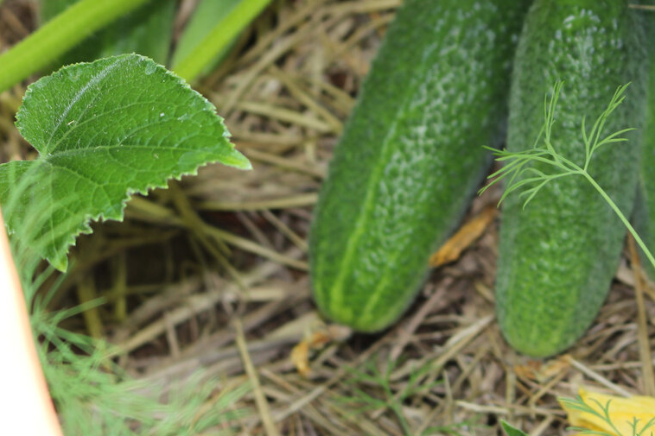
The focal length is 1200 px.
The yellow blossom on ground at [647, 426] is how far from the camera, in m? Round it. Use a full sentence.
The estimated depth of the yellow blossom on ground at [647, 426] from the camera is 0.34 meters.

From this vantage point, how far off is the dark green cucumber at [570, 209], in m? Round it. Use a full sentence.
In this image, the depth of the dark green cucumber at [570, 209] is roughly 0.36 meters.

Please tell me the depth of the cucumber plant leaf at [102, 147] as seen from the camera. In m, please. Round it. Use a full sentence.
The depth at the cucumber plant leaf at [102, 147] is 0.30 meters.

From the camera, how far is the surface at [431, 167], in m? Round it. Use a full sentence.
The depth of the surface at [431, 167] is 0.38 meters.

